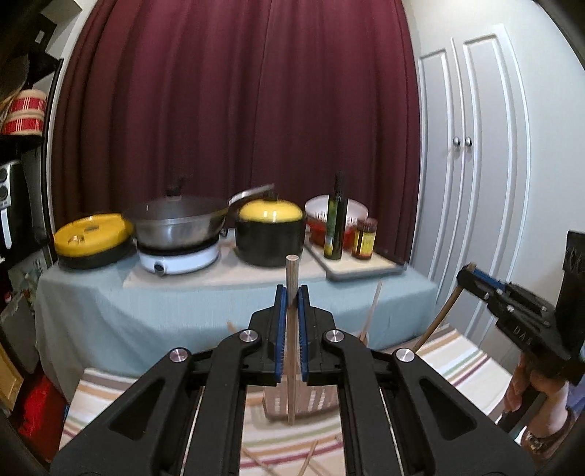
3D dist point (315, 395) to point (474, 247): 87 cm.
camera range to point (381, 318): 58 cm.
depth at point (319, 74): 81 cm.
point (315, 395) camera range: 29 cm.
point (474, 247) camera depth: 71 cm.
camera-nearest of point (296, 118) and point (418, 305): Point (418, 305).
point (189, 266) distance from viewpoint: 53 cm.
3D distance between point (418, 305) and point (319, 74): 100 cm.
